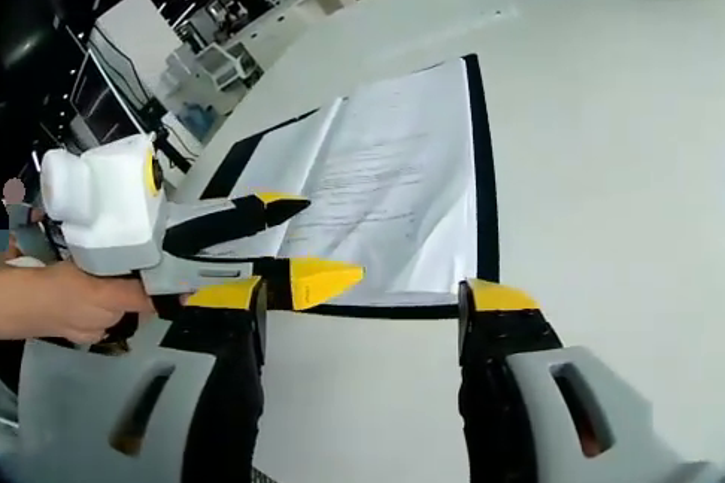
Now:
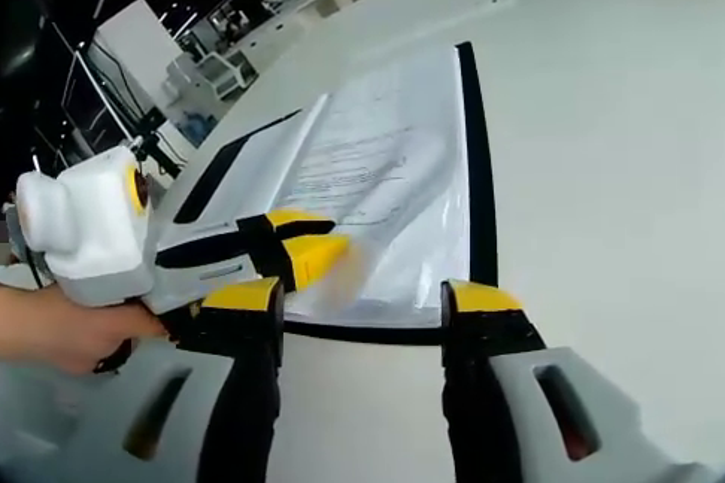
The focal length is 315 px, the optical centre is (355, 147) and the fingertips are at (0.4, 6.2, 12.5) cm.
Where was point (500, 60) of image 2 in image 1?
[505, 69]
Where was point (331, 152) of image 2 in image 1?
[350, 153]
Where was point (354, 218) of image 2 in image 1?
[376, 214]
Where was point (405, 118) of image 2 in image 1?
[419, 125]
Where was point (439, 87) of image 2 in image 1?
[449, 97]
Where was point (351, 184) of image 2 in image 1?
[370, 182]
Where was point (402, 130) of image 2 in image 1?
[416, 136]
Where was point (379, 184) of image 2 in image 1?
[397, 183]
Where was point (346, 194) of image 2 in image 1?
[366, 191]
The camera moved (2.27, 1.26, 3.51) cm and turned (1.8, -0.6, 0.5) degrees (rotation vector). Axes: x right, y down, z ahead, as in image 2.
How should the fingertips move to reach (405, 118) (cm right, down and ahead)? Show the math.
Match in image 1: (419, 125)
Lens distortion: small
Without the rotation = (419, 125) rotated by (-1.8, 0.6, -0.5) degrees = (422, 134)
Shift in x = 422 − 405 = 17 px
Pixels from centre = 422 − 355 = 67 px
Depth = (focal length × move right − pixels from centre × move ahead) / shift = (315 × 2.27 − 67 × 3.51) / 17 = (715.05 − 235.17) / 17 = 479.88 / 17 = 28.2 cm
Right of the camera = (x − centre x) × depth / focal length = (405 − 355) × 28.2 / 315 = 4.5 cm
Down from the camera = (y − centre y) × depth / focal length = (118 − 147) × 28.2 / 315 = -2.6 cm
From the fingertips = (right, down, depth) − fingertips = (4.5, -2.6, 28.2) − (0.4, 6.2, 12.5) = (4.1, -8.8, 15.7) cm
Between the fingers? no
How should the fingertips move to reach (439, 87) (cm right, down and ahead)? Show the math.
Match in image 1: (449, 97)
Lens distortion: small
Without the rotation = (449, 97) rotated by (-1.8, 0.6, -0.5) degrees = (452, 106)
Shift in y = 106 − 87 = 19 px
Pixels from centre = 106 − 147 = -41 px
Depth = (focal length × move down − pixels from centre × move ahead) / shift = (315 × 1.26 − (-41) × 3.51) / 19 = (396.9 − (-143.91)) / 19 = 540.81 / 19 = 28.5 cm
Right of the camera ≈ 7.8 cm
Down from the camera ≈ -5.7 cm
From the fingertips = (right, down, depth) − fingertips = (7.8, -5.7, 28.5) − (0.4, 6.2, 12.5) = (7.4, -11.9, 16.0) cm
Between the fingers? no
